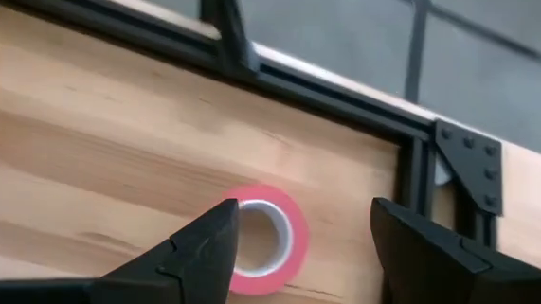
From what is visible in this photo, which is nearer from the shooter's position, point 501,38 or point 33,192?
point 33,192

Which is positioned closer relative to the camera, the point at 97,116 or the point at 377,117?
the point at 97,116

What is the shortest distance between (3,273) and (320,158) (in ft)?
0.63

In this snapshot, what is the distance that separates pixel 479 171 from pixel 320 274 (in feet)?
0.46

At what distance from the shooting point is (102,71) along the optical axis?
20.3cm

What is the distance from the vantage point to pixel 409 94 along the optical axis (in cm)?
91.5

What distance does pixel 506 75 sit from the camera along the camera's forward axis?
1059mm

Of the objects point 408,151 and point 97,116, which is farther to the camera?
point 408,151

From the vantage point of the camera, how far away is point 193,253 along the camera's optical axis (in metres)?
0.07

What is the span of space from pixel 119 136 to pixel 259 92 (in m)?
0.10

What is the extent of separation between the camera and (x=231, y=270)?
95 millimetres

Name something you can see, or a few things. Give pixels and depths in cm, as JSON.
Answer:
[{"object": "dark frame rail", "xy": [332, 86], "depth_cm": 21.6}, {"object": "pink tape roll", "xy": [261, 241], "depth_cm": 19.2}]

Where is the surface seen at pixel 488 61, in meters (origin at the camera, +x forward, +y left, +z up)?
(1.061, -0.773, 0.323)

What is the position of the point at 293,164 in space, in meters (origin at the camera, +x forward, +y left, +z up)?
(0.212, -0.016, -0.009)

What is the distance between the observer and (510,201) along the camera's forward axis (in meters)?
0.23

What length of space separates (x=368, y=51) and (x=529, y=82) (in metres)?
0.66

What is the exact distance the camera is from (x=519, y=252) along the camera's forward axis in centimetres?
21.1

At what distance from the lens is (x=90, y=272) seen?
0.550 ft
